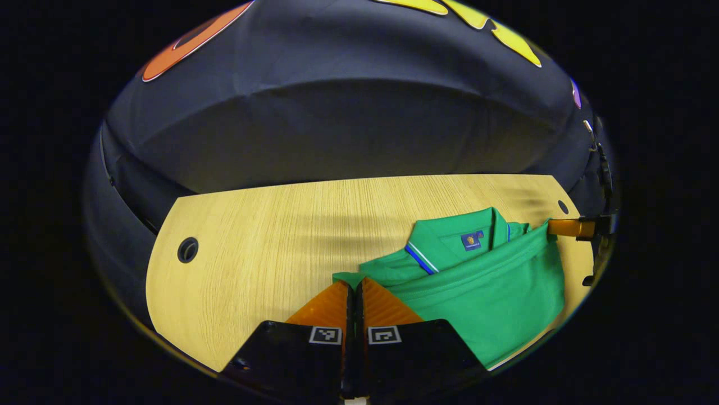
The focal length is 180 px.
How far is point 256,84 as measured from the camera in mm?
126

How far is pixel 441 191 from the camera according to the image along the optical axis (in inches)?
9.82

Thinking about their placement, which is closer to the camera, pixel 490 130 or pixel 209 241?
pixel 490 130

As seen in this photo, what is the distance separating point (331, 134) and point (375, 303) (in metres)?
0.192

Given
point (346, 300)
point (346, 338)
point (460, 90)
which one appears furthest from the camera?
point (460, 90)

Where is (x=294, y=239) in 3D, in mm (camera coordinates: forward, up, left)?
(227, -52, 85)

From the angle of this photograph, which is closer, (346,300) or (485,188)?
(346,300)

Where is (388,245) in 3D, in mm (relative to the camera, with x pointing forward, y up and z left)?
(214, -56, -38)

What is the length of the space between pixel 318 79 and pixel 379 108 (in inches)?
2.95

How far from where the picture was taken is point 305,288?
19.2 centimetres

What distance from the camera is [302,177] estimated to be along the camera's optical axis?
241 mm

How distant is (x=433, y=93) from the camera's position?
150 mm

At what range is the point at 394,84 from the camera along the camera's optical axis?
145mm

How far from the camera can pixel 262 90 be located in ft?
0.439

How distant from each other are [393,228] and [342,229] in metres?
0.066

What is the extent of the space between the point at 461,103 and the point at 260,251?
344 mm

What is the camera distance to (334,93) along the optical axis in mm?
151
